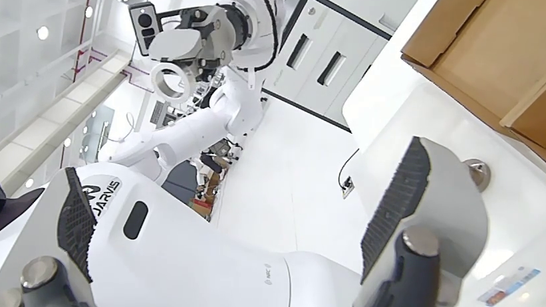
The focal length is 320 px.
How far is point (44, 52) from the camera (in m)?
5.945
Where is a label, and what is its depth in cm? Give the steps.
Pixel: (506, 285)
Opposite edges: (482, 301), (530, 268)
Span in pixels = √((530 − 482)² + (301 − 268)²) = 58 px
Physical span ≈ 6.6 cm
Distance = focal length × physical span ÷ span in pixels = 320 × 6.6 ÷ 58 = 36.4 cm
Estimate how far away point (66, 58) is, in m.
6.491
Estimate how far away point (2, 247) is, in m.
0.407
